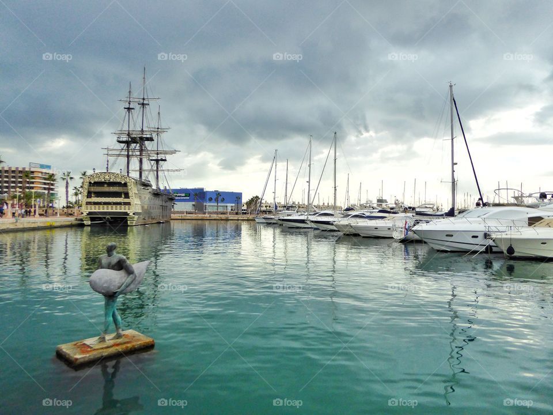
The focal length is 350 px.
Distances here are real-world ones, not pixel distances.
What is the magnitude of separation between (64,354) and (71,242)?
30.0m

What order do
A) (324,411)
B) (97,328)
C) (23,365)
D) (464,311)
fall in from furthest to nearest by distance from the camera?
(464,311) > (97,328) > (23,365) > (324,411)

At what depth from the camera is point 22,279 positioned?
50.4ft

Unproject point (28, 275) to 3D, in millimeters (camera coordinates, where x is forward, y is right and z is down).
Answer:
(16328, -11659, 3182)

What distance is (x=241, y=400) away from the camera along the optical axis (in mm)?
5832

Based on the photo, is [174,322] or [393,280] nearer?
[174,322]

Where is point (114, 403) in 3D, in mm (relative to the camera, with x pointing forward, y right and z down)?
(5531, -2583, 3124)

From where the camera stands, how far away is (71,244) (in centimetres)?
3169

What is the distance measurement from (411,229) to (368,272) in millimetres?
13843

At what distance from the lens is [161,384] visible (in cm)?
617

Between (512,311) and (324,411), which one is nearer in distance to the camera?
(324,411)

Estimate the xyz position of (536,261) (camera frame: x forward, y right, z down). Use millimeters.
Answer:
(22438, 16766, 3517)

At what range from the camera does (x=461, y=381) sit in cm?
649

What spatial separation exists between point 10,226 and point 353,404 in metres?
51.9

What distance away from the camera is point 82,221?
68.1 metres

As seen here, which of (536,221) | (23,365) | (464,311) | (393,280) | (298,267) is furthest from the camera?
(536,221)

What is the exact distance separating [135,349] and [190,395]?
6.50ft

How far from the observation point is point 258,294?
43.3 feet

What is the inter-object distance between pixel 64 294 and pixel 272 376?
31.8 ft

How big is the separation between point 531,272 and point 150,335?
65.2ft

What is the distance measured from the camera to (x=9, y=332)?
869 centimetres

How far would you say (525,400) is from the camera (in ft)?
19.4
